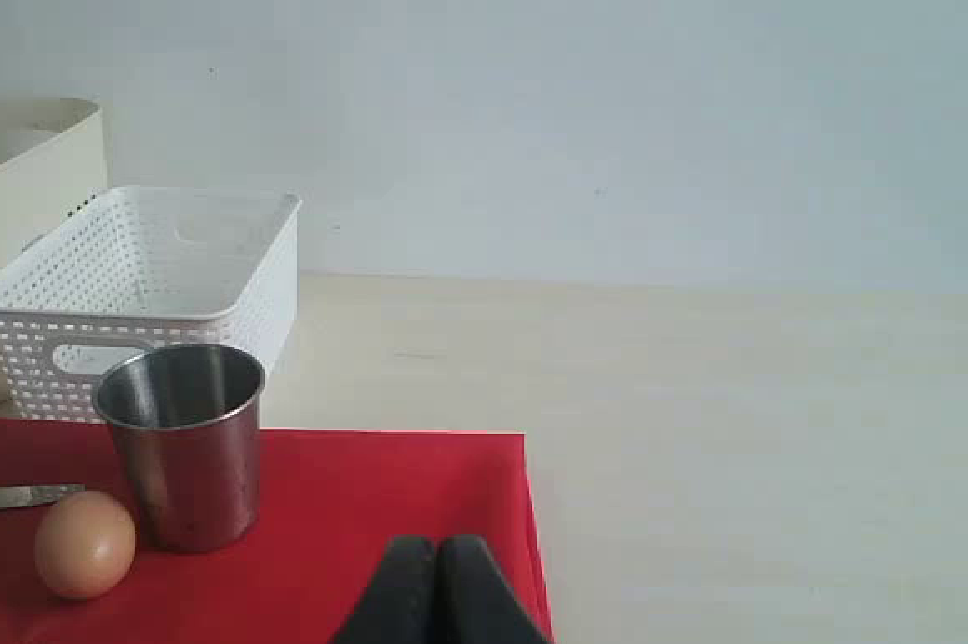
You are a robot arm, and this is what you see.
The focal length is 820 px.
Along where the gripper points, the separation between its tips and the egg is 8 in.
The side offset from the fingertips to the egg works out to 6 in to the left.
